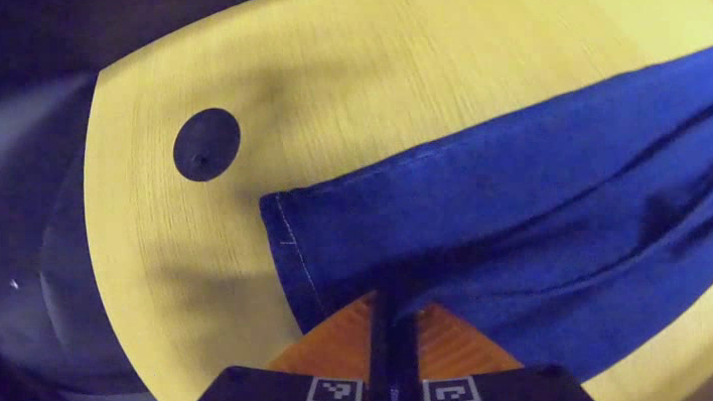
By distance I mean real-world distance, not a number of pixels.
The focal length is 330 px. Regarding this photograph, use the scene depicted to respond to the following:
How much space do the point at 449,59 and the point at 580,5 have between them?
145 millimetres

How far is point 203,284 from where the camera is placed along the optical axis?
17.9cm

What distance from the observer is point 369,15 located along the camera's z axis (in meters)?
0.18

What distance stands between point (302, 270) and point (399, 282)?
0.167ft

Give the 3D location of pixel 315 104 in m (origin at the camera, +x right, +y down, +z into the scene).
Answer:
(-0.025, -0.064, 0.183)

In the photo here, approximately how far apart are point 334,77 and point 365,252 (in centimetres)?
11.8

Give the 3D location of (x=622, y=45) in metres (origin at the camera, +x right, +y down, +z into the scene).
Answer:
(0.207, -0.128, 0.158)

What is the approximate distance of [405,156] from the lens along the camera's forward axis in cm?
16.5

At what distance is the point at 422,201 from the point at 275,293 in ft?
0.33

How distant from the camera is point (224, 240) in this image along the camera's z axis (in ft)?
0.59

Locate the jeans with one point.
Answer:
(557,203)

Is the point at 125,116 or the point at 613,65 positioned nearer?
the point at 613,65

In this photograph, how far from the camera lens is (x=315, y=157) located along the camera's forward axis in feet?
0.58

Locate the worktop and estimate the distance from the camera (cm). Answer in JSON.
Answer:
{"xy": [376, 51], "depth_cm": 18.2}

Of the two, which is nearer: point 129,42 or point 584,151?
point 584,151

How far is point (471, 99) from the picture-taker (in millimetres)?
169

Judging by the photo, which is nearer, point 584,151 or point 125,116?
point 584,151

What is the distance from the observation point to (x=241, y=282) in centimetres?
17.5

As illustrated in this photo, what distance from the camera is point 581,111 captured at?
0.490 ft
